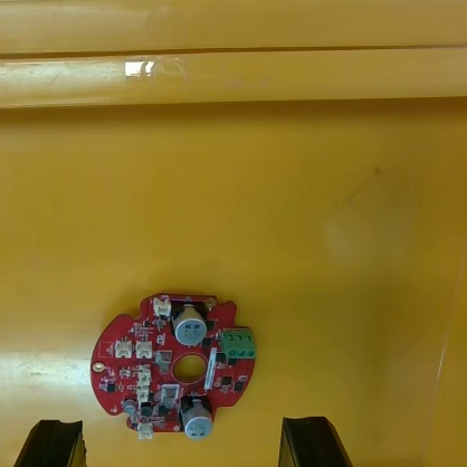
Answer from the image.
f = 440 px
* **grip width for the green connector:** 1.8 centimeters
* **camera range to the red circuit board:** 23.7 centimeters
